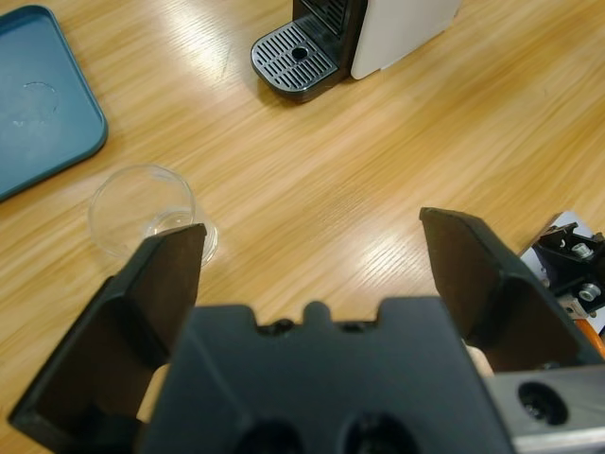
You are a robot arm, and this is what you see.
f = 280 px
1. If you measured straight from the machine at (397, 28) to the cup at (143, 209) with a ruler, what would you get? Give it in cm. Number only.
32.9
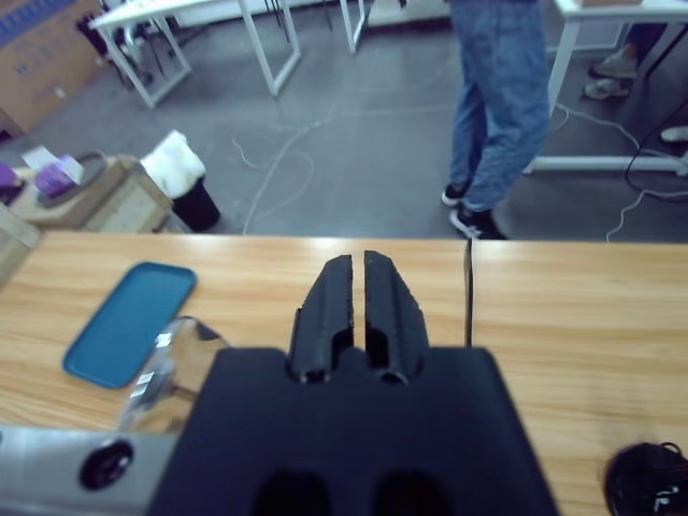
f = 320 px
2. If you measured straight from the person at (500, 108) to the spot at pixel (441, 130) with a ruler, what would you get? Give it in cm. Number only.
101.4
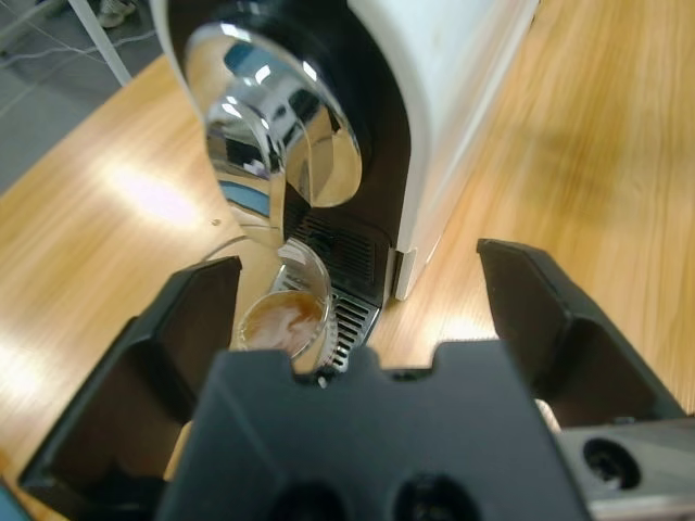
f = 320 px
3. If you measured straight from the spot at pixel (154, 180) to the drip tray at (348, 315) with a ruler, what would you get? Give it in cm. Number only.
25.0
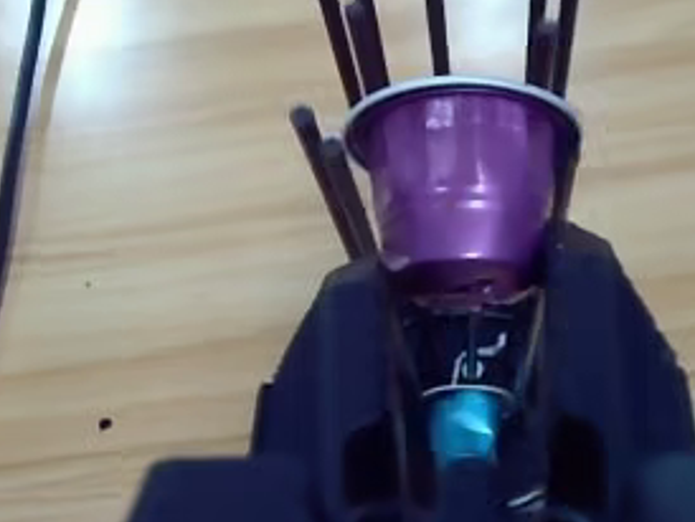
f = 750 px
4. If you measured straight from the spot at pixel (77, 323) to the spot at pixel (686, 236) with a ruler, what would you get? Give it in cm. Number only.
26.7
